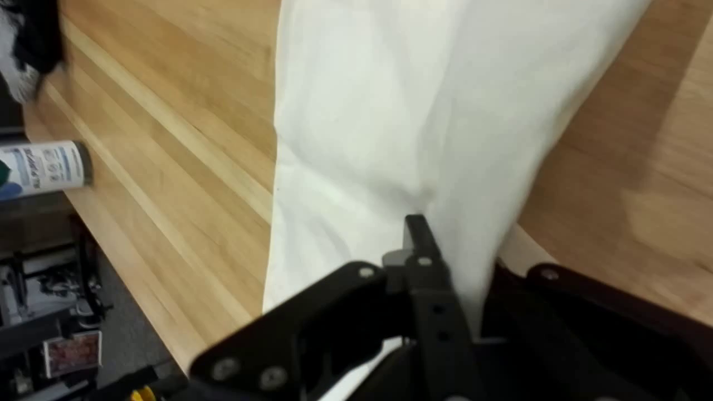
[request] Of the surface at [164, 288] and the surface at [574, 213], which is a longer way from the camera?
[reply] The surface at [164, 288].
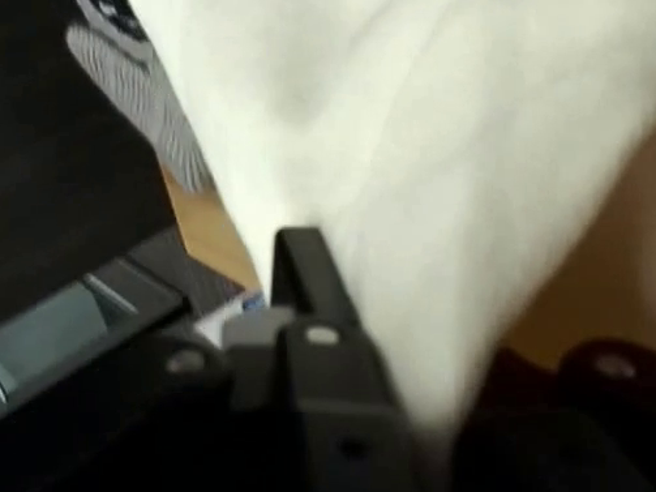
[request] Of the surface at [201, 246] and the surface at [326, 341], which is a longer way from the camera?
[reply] The surface at [201, 246].
